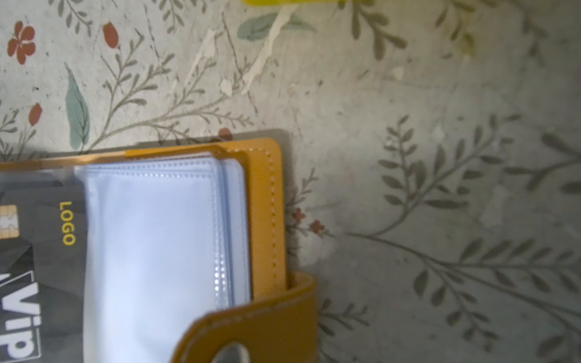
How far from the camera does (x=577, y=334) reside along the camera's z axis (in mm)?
83

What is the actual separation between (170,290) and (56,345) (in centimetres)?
5.0

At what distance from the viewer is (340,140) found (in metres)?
0.090

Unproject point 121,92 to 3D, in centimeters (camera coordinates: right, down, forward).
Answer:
(-6.4, -3.1, 10.1)

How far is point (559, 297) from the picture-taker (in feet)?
0.272

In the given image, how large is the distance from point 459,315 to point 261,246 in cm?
5.8

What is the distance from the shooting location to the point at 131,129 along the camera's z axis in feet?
0.332

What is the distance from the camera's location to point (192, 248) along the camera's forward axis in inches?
3.54

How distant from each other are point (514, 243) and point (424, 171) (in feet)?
0.090

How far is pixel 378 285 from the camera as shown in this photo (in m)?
0.090

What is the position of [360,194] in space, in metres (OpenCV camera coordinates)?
(0.020, 0.004, 0.089)

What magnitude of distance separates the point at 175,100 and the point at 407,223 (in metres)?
0.083

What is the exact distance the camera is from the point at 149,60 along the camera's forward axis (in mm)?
99

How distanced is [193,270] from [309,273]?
0.038 metres

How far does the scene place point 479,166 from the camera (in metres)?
0.084

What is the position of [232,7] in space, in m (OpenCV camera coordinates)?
(-0.019, -0.053, 0.093)

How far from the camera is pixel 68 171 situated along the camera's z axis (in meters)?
0.099
